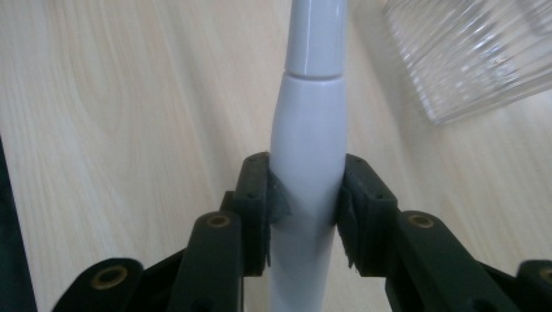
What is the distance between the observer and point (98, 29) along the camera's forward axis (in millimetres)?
187

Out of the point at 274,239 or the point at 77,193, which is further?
the point at 77,193

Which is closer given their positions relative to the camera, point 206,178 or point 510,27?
point 510,27

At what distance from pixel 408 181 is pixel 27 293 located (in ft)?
0.78

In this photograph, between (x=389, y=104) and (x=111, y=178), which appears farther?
(x=389, y=104)

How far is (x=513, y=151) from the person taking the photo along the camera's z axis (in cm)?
20.0

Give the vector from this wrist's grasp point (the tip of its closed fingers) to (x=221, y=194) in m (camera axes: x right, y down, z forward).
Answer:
(-0.042, 0.018, 0.066)

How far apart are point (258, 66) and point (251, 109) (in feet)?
0.10

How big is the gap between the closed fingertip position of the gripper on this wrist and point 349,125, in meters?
0.09

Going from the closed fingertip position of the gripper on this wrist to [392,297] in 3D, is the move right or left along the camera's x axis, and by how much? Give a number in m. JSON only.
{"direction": "right", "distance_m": 0.021}

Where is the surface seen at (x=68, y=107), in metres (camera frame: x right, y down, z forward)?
(-0.131, -0.031, 0.178)

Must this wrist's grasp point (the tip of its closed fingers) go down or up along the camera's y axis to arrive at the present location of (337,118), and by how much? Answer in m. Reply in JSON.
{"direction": "up", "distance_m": 0.017}

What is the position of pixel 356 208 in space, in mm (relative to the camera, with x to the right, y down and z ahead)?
(23, 15, 80)

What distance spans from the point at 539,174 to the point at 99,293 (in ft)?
0.87

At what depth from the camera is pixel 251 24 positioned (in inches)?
7.77

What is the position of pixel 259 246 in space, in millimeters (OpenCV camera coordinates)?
(-4, 24, 74)

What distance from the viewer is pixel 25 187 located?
0.17 m

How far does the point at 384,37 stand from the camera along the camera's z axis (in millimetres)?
205

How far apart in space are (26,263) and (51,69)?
11.9 cm

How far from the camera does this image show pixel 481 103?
0.16 metres

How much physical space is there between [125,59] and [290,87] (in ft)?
0.51

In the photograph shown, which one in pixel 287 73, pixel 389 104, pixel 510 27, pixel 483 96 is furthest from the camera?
pixel 389 104

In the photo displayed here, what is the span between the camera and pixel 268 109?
18.9 centimetres

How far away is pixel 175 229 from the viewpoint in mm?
172

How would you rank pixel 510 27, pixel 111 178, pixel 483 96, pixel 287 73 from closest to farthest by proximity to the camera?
1. pixel 287 73
2. pixel 510 27
3. pixel 483 96
4. pixel 111 178

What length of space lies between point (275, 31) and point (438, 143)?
0.14 meters

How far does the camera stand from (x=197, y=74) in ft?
0.62
